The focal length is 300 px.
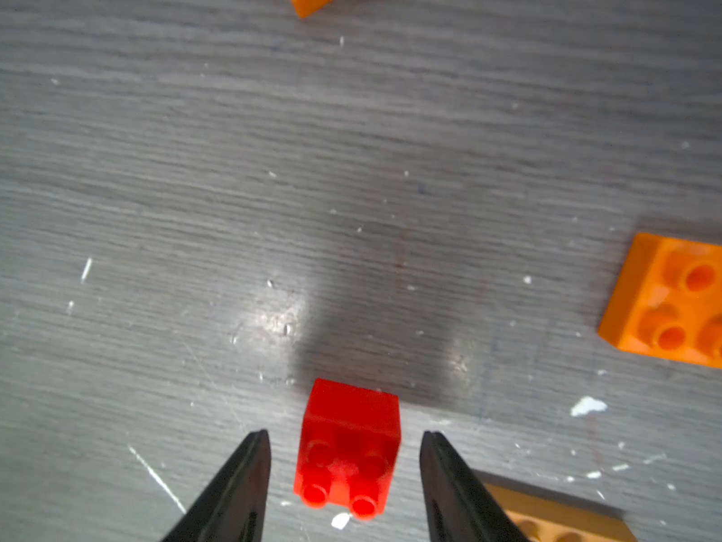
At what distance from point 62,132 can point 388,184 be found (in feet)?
0.348

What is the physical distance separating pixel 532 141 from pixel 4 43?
15.9 centimetres

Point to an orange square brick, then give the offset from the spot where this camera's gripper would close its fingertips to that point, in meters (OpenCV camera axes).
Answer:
[692,306], offset (0.091, -0.042, -0.012)

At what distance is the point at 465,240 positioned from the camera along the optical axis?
0.093 metres

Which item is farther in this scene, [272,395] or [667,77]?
[272,395]

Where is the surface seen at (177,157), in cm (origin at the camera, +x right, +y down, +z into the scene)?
(-5.8, -3.3, 9.5)

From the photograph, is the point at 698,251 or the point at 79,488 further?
the point at 79,488

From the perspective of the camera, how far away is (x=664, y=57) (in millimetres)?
77

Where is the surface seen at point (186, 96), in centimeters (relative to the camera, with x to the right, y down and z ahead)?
(-5.2, -4.9, 9.0)

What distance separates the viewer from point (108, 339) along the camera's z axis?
0.379ft

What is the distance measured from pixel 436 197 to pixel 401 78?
32mm

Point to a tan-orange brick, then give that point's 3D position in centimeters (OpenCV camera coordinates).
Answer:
[557, 520], at (7.1, 8.4, 11.1)

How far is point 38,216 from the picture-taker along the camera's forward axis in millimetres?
104

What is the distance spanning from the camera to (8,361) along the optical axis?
0.405 ft

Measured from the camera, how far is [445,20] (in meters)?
0.079

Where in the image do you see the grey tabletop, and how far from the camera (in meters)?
[354, 187], 0.092 meters

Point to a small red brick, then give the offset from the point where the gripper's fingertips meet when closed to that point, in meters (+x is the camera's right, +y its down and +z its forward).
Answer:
[351, 422], offset (-0.001, -0.009, -0.006)

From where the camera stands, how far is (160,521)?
14.0cm

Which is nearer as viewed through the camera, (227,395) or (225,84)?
(225,84)

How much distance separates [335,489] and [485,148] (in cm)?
10.2

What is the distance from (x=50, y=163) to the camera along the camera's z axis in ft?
0.325
